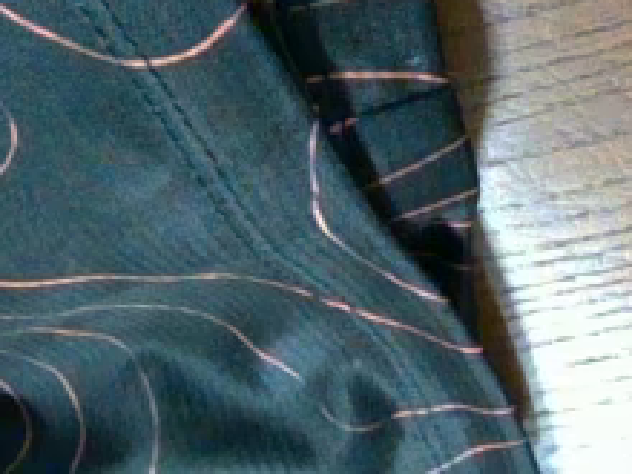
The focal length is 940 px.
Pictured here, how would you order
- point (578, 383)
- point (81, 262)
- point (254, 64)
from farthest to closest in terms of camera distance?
1. point (578, 383)
2. point (81, 262)
3. point (254, 64)

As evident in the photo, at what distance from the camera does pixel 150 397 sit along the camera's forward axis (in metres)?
0.168

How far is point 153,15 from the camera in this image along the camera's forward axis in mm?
114

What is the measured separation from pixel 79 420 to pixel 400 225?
8.0cm

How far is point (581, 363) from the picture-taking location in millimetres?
163

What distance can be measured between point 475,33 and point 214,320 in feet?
0.203

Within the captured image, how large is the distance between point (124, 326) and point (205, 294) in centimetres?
2.1

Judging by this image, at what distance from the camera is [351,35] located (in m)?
0.120

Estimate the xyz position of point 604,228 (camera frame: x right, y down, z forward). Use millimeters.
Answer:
(46, -1, 147)

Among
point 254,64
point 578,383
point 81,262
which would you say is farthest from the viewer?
point 578,383

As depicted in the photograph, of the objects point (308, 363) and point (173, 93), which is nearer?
point (173, 93)

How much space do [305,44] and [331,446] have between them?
7.9 centimetres

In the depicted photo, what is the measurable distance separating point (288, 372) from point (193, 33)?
6.7 cm

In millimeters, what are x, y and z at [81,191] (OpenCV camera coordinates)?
(-32, -6, 134)

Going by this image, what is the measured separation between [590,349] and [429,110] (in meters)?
0.063

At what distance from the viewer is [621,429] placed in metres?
0.171

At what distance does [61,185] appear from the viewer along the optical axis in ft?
0.439

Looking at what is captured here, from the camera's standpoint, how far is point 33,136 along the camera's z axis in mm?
131

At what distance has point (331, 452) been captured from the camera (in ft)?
0.556

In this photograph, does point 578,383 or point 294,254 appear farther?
point 578,383

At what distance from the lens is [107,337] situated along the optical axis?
0.539ft

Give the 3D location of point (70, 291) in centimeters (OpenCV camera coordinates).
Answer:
(-3.8, 0.9, 14.8)

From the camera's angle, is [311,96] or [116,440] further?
[116,440]
